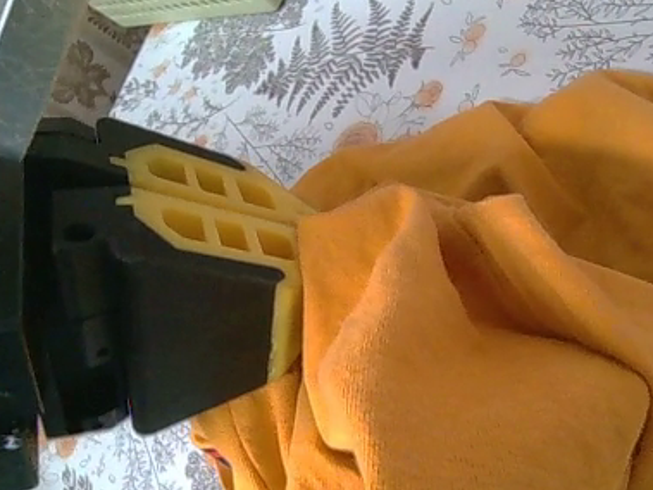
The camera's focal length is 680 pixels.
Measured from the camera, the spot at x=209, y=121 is 22.0 in away.
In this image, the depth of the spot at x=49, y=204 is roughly 6.2 in.
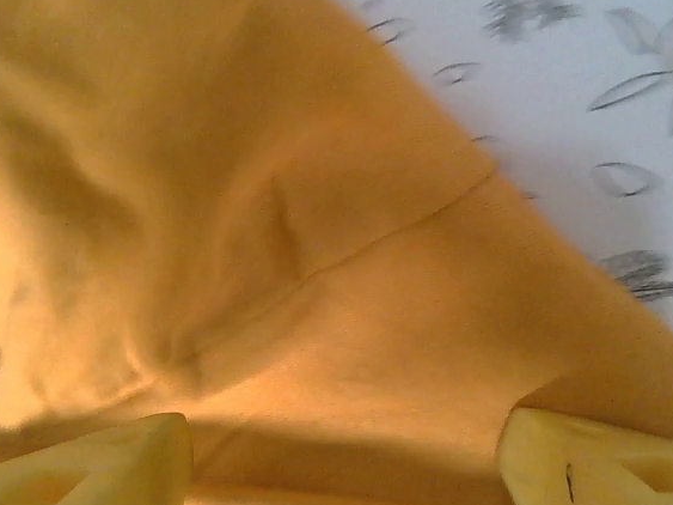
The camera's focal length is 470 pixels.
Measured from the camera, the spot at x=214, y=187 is 4.0 in away.
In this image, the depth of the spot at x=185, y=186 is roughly 4.1 in.
